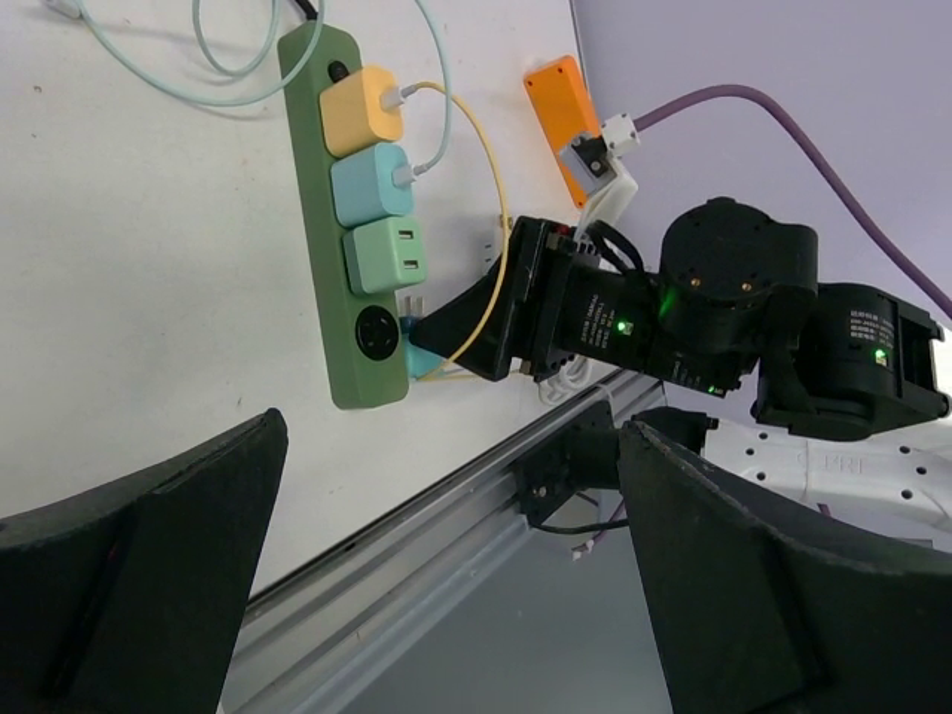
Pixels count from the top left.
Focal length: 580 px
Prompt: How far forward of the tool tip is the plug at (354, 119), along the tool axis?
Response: 9.6 inches

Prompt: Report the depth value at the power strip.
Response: 14.7 inches

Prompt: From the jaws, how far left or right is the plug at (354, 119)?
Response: Left: 2.7 inches

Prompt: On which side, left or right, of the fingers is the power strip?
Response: Left

